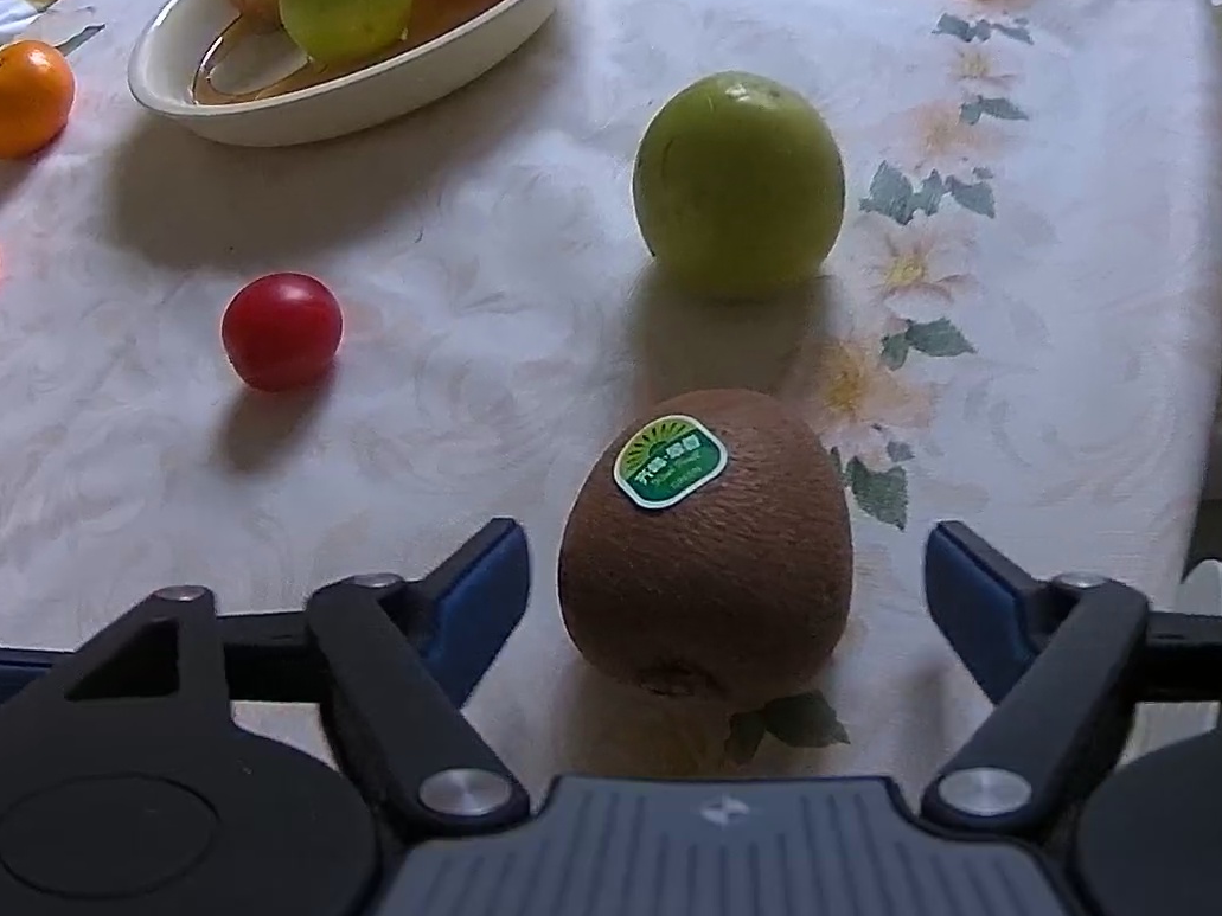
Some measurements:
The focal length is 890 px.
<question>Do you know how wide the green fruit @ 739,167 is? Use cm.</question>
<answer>5.1 cm</answer>
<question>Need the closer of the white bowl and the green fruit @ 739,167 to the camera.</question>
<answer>the green fruit</answer>
